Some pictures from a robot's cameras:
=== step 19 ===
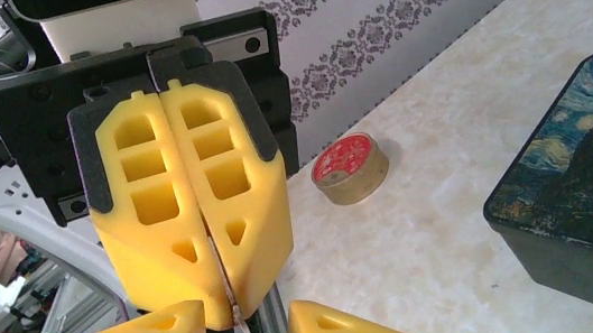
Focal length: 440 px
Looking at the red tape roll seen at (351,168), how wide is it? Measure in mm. 93
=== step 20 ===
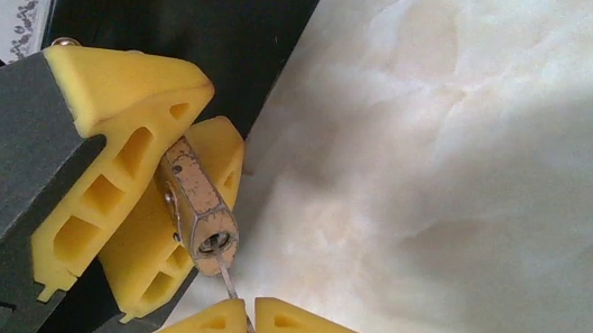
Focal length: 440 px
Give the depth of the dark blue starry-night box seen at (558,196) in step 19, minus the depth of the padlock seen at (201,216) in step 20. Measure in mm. 191
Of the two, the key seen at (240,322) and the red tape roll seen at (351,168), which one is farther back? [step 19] red tape roll
